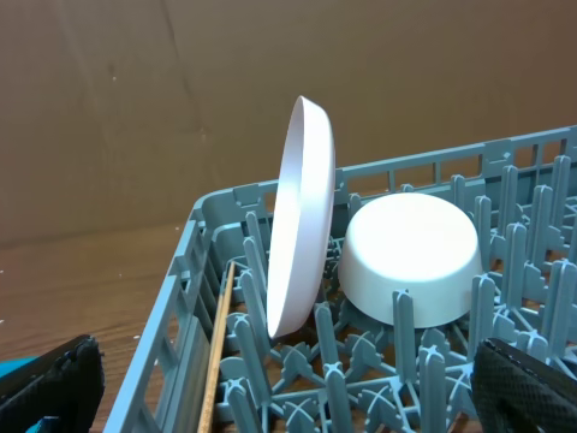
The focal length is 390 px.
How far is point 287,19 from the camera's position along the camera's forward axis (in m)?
0.524

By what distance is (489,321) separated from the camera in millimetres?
254

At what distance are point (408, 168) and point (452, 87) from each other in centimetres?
20.2

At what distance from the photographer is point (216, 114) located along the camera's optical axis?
582 millimetres

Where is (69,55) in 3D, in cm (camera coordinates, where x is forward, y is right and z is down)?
(54.5, -31.1, -22.7)

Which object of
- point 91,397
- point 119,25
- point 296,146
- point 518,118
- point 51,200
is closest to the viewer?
point 91,397

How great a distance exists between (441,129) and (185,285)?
45.5 centimetres

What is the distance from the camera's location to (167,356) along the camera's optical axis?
0.846ft

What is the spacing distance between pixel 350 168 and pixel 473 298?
8.30 inches

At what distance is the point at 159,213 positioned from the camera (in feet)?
2.150

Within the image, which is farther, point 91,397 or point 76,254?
point 76,254

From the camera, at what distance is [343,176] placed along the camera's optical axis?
0.432 meters

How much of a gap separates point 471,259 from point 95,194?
0.584 metres

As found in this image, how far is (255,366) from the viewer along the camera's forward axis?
0.263 m

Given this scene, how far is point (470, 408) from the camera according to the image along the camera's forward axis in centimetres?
24.9

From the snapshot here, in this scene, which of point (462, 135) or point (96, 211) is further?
point (96, 211)

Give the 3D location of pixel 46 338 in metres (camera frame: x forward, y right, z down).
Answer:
(0.423, -0.266, 0.134)
